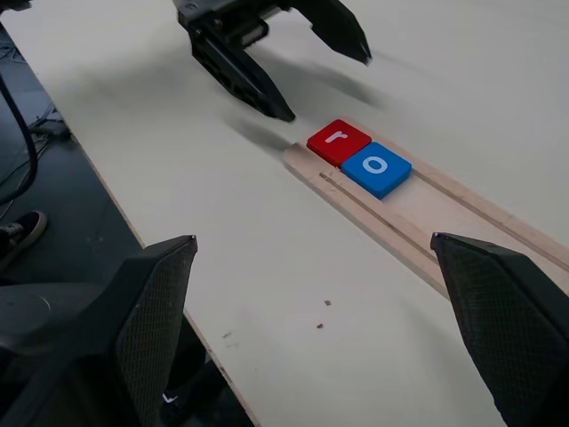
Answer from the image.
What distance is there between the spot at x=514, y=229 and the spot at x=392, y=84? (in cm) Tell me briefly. 14.5 cm or so.
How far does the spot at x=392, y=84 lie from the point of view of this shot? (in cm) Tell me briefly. 27.4 cm or so.
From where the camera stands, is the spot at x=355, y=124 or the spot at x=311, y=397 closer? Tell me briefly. Pretty sure it's the spot at x=311, y=397.
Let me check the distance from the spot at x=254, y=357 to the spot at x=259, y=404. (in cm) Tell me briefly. Somewhere around 2.0 cm.
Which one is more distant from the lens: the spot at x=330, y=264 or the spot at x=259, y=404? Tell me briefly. My answer is the spot at x=330, y=264.
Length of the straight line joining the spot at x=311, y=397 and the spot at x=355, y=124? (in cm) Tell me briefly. Around 17.9 cm.
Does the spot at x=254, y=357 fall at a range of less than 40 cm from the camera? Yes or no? Yes.
